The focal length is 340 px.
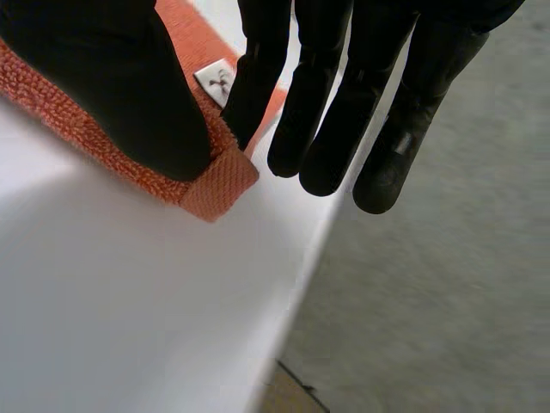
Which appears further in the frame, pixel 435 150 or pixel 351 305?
pixel 351 305

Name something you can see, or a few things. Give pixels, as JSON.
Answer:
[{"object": "small white label", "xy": [216, 82]}]

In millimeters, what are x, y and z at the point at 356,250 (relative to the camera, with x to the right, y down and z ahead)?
(183, 102, 735)

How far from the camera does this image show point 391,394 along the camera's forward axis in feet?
2.921

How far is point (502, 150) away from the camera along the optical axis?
55.6 cm

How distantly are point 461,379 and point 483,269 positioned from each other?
31.5 centimetres

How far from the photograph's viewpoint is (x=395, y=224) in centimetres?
67.9

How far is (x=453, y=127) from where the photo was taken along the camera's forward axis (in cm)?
56.7

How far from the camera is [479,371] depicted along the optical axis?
2.501 ft

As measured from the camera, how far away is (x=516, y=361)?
0.719 meters

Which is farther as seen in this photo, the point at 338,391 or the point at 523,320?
the point at 338,391

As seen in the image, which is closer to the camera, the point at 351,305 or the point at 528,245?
the point at 528,245

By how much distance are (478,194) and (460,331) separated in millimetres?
329

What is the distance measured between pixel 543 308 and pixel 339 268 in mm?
394

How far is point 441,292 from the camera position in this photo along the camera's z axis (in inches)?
27.86

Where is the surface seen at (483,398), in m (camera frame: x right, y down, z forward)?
(0.499, 0.461, 0.792)

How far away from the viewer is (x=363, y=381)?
90.3 cm

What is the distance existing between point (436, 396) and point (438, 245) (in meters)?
0.442
